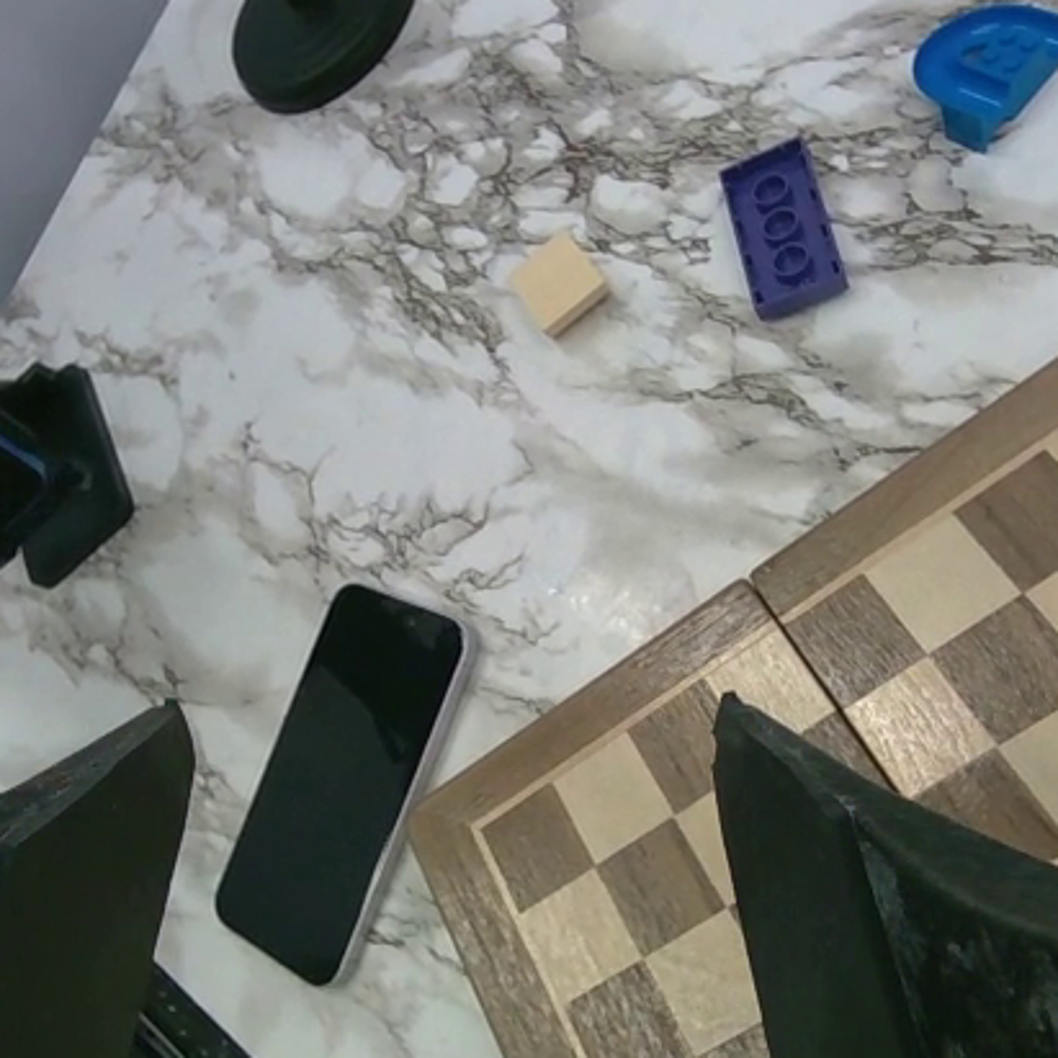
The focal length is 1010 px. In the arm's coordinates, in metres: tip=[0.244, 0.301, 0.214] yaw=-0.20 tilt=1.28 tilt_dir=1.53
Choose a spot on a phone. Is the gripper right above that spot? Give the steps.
Phone: at (366, 716)
Spot straight below the gripper: (775, 865)
Error right in the picture ~ -0.145 m
Error up in the picture ~ 0.063 m
Picture right, in the arm's axes = (cos(yaw), sin(yaw)) = (cos(-0.20), sin(-0.20)) = (0.980, -0.199)
Picture up, in the arm's axes = (-sin(yaw), cos(yaw)) = (0.199, 0.980)
Move = error right * picture right + error up * picture up = -0.145 * (0.980, -0.199) + 0.063 * (0.199, 0.980) = (-0.130, 0.091) m
New position = tip + move = (0.244, 0.301) + (-0.130, 0.091) = (0.114, 0.392) m
Length of the move = sqrt((-0.130)**2 + 0.091**2) = 0.159 m
Lined up (within 0.02 m)? 0.159 >= 0.02, so no
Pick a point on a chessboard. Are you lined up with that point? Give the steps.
Chessboard: at (1046, 634)
Spot straight below the gripper: (775, 865)
Error right in the picture ~ 0.086 m
Error up in the picture ~ 0.052 m
Picture right, in the arm's axes = (cos(yaw), sin(yaw)) = (cos(-0.20), sin(-0.20)) = (0.980, -0.199)
Picture up, in the arm's axes = (-sin(yaw), cos(yaw)) = (0.199, 0.980)
Move = error right * picture right + error up * picture up = 0.086 * (0.980, -0.199) + 0.052 * (0.199, 0.980) = (0.095, 0.034) m
New position = tip + move = (0.244, 0.301) + (0.095, 0.034) = (0.339, 0.335) m
Length of the move = sqrt(0.095**2 + 0.034**2) = 0.101 m
Lined up (within 0.02 m)? 0.101 >= 0.02, so no
